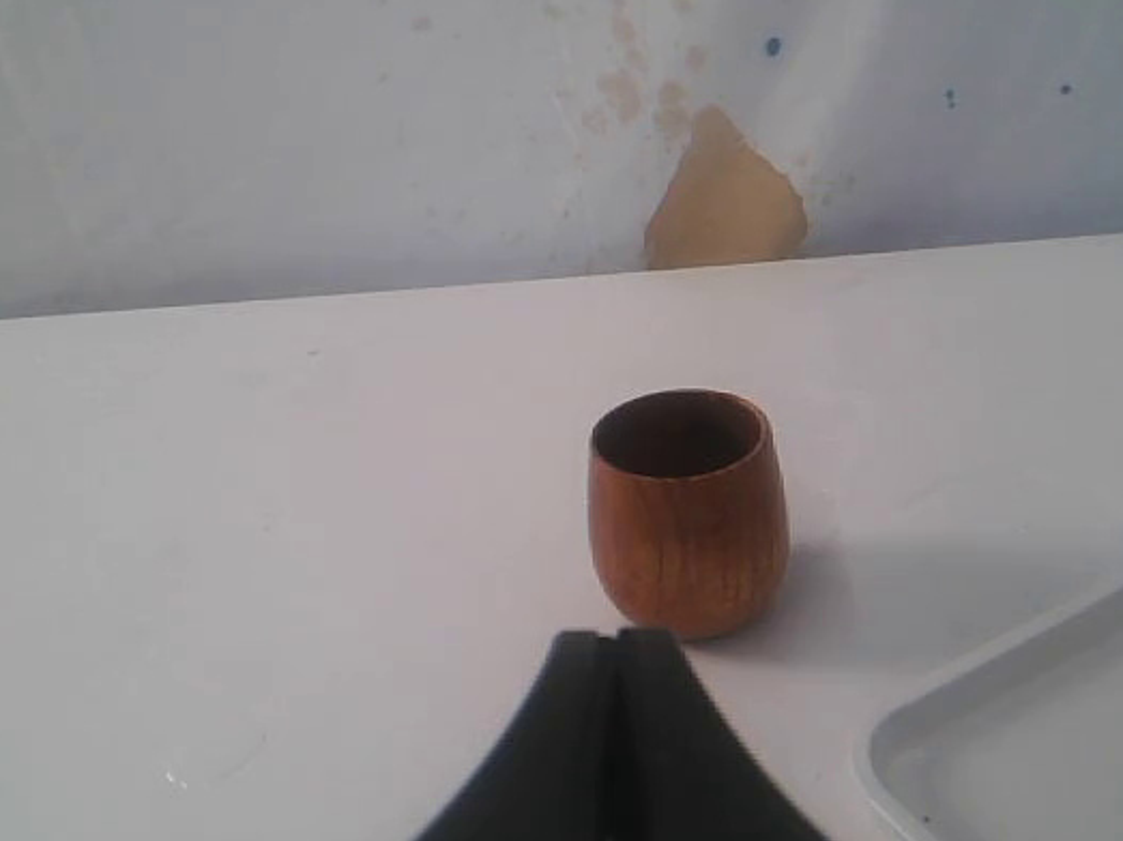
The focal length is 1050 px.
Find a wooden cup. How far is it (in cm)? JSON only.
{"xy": [686, 507], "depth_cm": 35.9}
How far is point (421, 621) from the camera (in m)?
0.431
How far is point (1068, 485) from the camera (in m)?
0.454
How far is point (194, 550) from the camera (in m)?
0.496
